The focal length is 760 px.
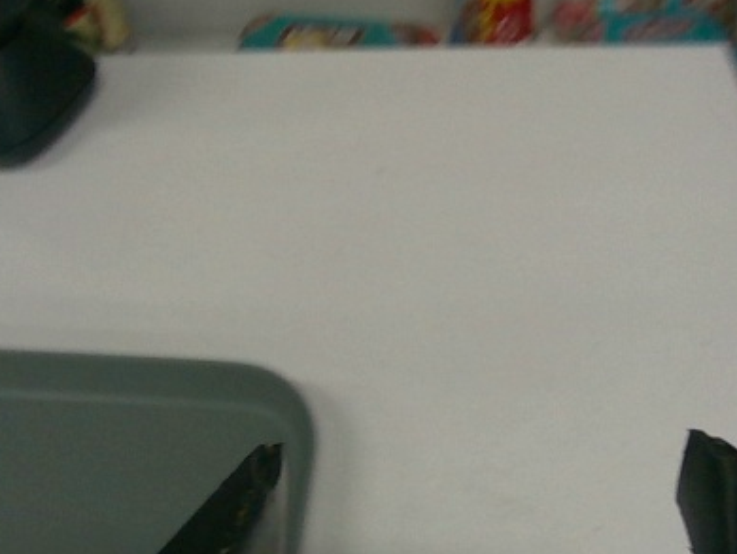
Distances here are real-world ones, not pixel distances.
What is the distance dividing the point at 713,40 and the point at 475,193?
55.1 centimetres

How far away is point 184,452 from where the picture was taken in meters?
0.263

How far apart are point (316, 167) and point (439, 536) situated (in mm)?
187

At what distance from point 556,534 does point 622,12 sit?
2.318ft

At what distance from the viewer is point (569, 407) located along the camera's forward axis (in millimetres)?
267

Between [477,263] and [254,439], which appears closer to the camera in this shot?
[254,439]

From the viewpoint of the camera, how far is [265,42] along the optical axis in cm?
91.1

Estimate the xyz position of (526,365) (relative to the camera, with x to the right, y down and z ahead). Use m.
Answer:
(0.059, 0.033, 0.280)

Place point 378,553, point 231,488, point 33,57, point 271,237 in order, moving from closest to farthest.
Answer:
point 231,488 → point 378,553 → point 271,237 → point 33,57

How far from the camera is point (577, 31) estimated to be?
2.695ft

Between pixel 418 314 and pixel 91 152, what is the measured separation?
0.192 metres

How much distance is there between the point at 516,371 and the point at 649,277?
7.4cm

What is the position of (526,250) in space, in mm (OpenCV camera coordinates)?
(67, -11, 318)

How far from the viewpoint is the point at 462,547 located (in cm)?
23.8

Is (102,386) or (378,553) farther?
(102,386)

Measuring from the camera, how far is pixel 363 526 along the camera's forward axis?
24.5 centimetres

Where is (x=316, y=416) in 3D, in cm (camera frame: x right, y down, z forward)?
(-1.8, 5.0, 27.2)

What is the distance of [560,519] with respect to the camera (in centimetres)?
24.0

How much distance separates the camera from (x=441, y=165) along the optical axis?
35.7 centimetres

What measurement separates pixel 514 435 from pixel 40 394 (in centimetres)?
17.3

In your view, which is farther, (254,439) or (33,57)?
(33,57)

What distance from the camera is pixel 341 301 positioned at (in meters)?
0.306

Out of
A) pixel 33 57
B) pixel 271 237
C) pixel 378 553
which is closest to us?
pixel 378 553
